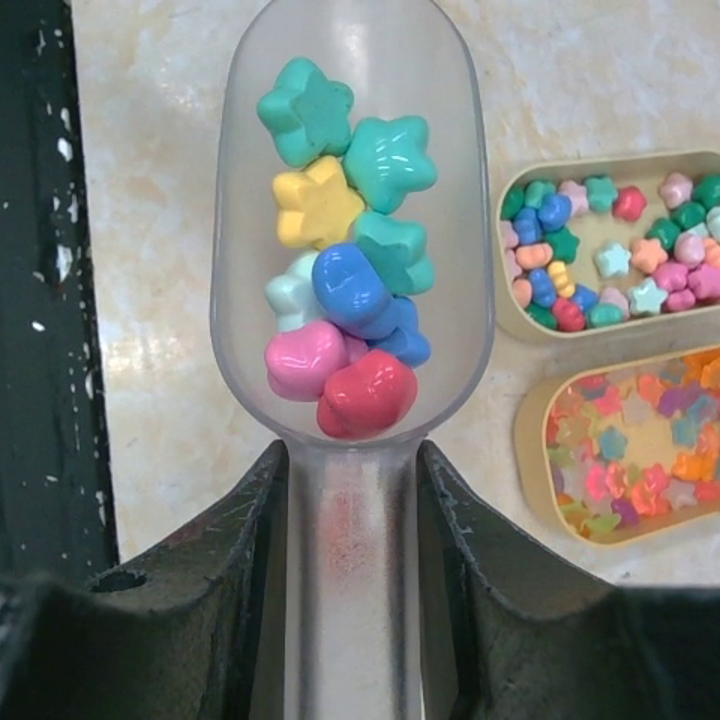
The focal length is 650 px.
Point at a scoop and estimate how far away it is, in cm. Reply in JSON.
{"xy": [386, 45], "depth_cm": 12.7}
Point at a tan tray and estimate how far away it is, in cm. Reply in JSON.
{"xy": [651, 446], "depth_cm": 42.3}
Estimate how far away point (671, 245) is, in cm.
42.4
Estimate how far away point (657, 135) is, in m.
0.449
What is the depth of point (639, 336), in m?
0.432
